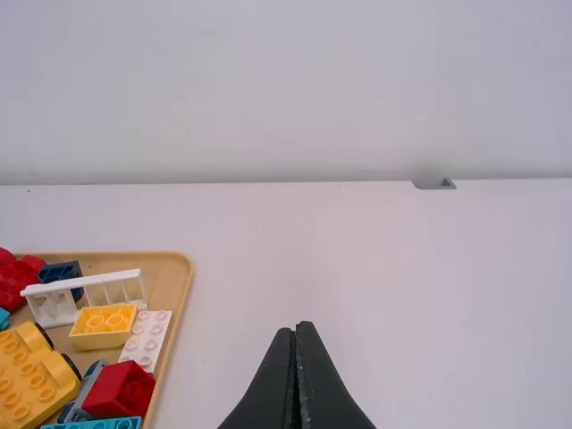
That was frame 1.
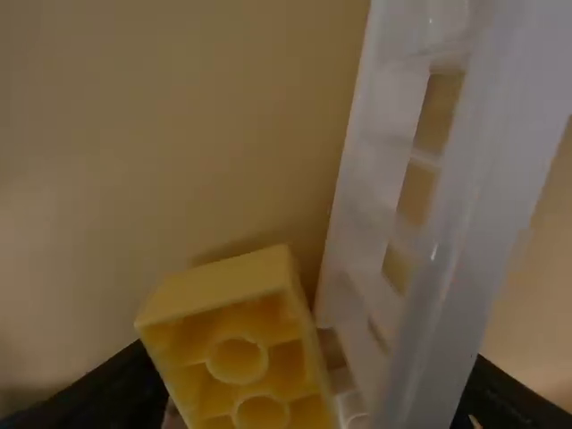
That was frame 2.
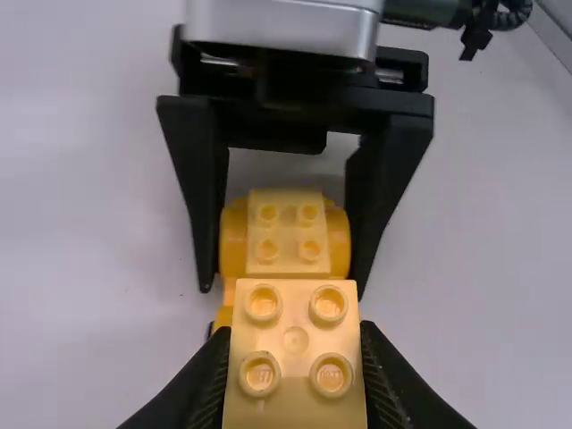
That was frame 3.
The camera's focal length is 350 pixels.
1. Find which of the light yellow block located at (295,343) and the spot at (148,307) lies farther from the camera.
the spot at (148,307)
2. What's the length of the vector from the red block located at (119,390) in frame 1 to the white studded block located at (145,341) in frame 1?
about 5.9 cm
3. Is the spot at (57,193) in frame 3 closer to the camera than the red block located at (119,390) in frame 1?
yes
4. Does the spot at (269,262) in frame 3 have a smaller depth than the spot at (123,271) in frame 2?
no
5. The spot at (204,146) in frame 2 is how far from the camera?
about 8.1 cm
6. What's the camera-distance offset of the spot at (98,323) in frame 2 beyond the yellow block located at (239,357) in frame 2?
about 2.5 cm
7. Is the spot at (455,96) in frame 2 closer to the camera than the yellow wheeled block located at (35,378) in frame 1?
yes
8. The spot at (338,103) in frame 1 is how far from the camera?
about 52.7 cm
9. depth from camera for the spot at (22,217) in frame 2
about 8.5 cm
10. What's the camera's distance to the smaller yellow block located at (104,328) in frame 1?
about 29.5 cm
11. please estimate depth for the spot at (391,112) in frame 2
about 7.8 cm
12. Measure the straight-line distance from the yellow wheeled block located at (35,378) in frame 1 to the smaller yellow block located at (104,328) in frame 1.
about 5.5 cm
